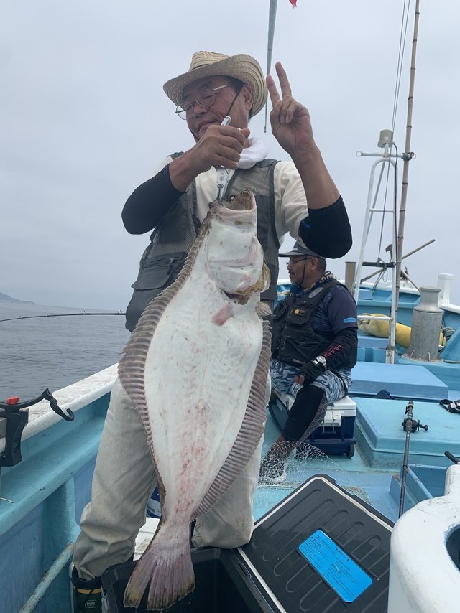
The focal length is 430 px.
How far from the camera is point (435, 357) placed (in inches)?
287

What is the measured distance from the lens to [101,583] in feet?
5.58

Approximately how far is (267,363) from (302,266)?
273 cm

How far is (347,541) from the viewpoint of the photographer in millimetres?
1754

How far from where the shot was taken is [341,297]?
159 inches

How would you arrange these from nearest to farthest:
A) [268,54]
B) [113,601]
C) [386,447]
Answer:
[113,601], [268,54], [386,447]

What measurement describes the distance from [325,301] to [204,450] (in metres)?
2.84

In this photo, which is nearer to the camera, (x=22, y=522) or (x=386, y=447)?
(x=22, y=522)

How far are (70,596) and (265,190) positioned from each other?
2.22m

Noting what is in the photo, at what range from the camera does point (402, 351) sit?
27.1ft

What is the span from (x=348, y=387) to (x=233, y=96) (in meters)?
2.81

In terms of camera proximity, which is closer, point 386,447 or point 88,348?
point 386,447

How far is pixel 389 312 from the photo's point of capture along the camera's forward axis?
932 cm

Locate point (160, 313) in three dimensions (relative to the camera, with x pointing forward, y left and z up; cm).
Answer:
(154, 25, -2)

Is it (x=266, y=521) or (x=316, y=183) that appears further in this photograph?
(x=266, y=521)

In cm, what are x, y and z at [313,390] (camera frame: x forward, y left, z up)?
(363, -71, -71)

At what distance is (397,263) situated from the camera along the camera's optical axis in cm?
641

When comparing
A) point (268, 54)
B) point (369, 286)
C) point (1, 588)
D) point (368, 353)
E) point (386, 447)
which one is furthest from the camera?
point (369, 286)

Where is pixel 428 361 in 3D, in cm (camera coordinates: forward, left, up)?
(718, -334, -92)

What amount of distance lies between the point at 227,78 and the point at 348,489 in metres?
2.95

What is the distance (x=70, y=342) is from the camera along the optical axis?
13938mm

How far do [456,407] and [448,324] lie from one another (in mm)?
6381

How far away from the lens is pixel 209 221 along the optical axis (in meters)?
1.59
